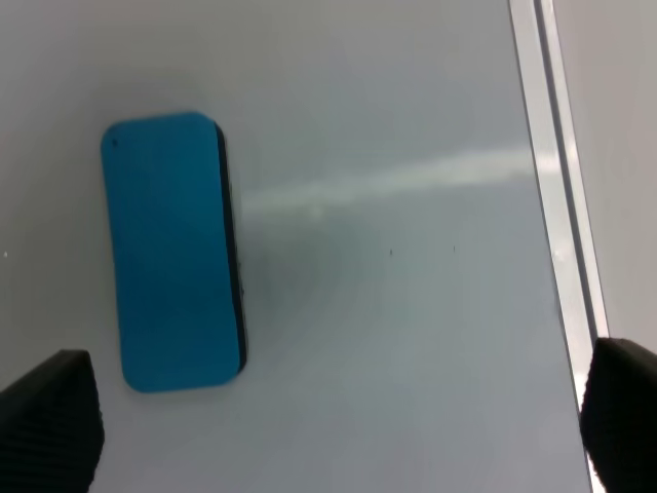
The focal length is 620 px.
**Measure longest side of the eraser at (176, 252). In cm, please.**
11 centimetres.

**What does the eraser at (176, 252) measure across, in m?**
0.05 metres.

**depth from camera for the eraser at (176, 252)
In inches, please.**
10 inches.

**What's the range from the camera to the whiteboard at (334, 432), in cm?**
25 centimetres.

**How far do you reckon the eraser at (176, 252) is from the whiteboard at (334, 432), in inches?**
4 inches.

